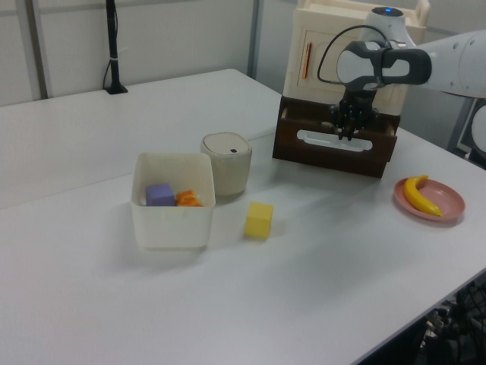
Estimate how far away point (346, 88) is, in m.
1.146
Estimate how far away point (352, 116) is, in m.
1.194
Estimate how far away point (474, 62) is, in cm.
71.6
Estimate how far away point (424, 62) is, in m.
0.788
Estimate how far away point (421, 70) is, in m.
0.795
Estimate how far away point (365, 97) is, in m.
1.122
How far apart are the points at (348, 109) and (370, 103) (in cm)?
6.0
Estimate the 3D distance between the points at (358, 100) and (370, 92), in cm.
3.4
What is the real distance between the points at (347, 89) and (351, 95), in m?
0.022
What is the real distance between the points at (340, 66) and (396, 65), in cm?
15.3
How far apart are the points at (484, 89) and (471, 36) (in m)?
0.096
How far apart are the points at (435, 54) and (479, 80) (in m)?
0.096
